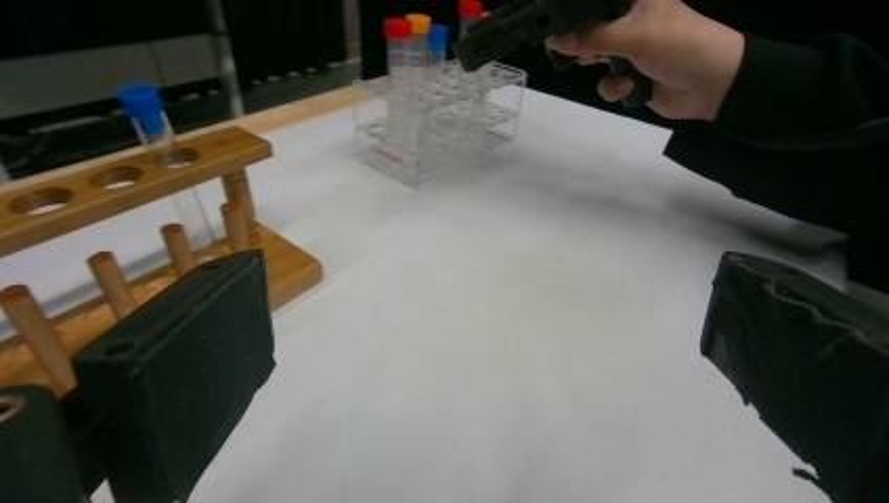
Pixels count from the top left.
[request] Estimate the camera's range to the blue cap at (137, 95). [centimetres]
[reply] Approximately 21.1 centimetres.
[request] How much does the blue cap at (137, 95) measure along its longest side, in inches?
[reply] Approximately 0.9 inches.
